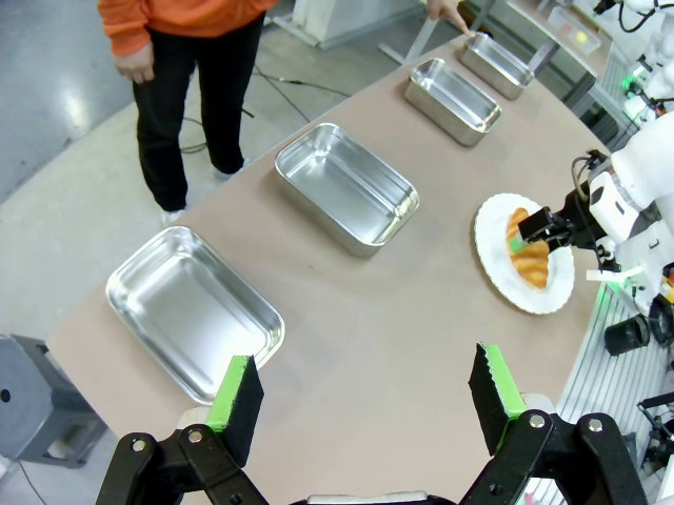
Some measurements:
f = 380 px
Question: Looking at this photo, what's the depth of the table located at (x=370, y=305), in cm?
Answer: 49.3 cm or so.

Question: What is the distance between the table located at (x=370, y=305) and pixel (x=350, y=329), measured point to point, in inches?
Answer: Best guess: 1.7 in.

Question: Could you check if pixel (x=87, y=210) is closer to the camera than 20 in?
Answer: no

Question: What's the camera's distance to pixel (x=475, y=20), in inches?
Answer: 88.3 in, roughly.

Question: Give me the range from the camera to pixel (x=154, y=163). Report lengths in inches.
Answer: Pixel (x=154, y=163) sits about 42.5 in away.

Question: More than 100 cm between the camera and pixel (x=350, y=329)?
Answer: no

